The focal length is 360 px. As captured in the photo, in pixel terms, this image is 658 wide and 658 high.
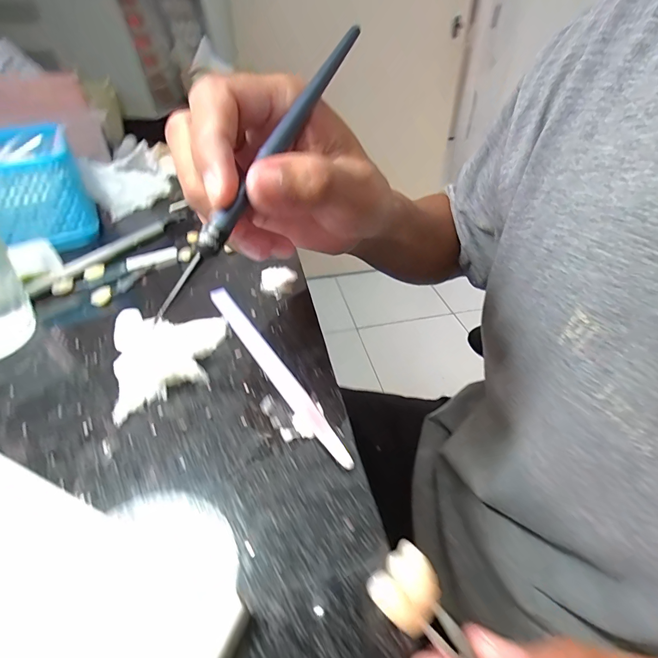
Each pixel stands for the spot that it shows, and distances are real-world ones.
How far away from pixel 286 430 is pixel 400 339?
1.305 meters

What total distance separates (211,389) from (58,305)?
5.31 inches

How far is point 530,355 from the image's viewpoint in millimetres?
237

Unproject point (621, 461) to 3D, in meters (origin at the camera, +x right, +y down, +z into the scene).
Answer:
(0.140, 0.064, 0.171)

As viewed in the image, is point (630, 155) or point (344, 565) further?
point (630, 155)

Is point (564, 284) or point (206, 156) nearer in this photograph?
point (206, 156)

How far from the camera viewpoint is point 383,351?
1.410 m

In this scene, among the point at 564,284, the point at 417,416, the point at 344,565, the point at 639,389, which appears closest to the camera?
the point at 344,565

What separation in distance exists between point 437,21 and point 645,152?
1.303 meters

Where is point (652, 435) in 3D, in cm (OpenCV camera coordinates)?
(14.0, 4.6, 15.5)

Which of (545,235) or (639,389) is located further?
(545,235)

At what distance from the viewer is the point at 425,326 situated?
4.698ft

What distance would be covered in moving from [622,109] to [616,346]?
120 mm

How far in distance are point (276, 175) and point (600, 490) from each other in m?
0.219

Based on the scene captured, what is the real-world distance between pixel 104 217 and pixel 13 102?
0.271m

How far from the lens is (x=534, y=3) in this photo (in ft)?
3.892

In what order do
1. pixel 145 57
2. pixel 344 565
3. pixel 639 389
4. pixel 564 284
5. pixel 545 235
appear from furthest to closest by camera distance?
pixel 145 57, pixel 545 235, pixel 564 284, pixel 639 389, pixel 344 565

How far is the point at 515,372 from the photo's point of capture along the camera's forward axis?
0.872 feet

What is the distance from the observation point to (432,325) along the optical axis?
1.427 m

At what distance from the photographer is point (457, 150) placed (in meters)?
1.405

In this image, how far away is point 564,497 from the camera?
0.208 meters

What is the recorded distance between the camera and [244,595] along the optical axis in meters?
0.106

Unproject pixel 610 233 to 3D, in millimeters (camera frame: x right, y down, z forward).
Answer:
(136, -46, 173)
